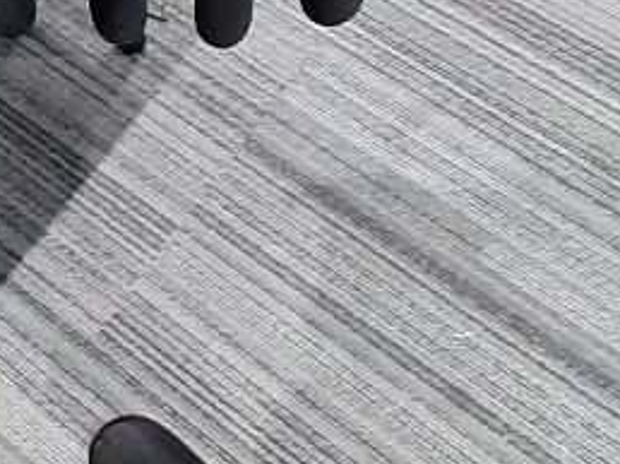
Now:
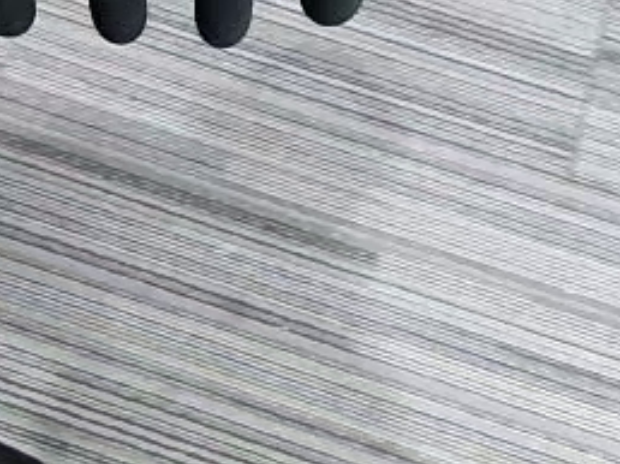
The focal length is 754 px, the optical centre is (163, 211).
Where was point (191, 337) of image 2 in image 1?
[400, 411]
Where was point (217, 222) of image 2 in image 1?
[460, 303]
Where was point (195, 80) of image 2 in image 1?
[475, 150]
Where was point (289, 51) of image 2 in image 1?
[589, 146]
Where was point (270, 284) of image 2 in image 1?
[501, 386]
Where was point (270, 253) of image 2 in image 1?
[509, 353]
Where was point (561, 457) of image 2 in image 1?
out of view
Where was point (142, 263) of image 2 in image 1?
[370, 320]
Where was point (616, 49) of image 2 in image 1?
out of view
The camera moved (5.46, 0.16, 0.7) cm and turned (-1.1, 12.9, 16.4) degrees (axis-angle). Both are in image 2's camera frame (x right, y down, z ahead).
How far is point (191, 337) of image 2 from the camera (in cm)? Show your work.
Same point in image 1: (400, 411)
Lens distortion: small
With the camera's turn undone = (400, 411) rotated by (1.1, -12.9, -16.4) degrees = (266, 339)
Parallax in x = 266 - 191 = 75 px
Pixels from centre = 266 - 163 = 103 px
Depth = (focal length · move right - pixels from centre · move ahead) / parallax = (754 · 5.46 - 103 · 0.7) / 75 = (4116.84 - 72.1) / 75 = 4044.74 / 75 = 53.9 cm
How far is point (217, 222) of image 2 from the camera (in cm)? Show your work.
Same point in image 1: (460, 303)
Lens distortion: small
With the camera's turn undone = (460, 303) rotated by (1.1, -12.9, -16.4) degrees = (290, 224)
Parallax in x = 290 - 217 = 73 px
Pixels from centre = 290 - 163 = 127 px
Depth = (focal length · move right - pixels from centre · move ahead) / parallax = (754 · 5.46 - 127 · 0.7) / 73 = (4116.84 - 88.9) / 73 = 4027.94 / 73 = 55.2 cm
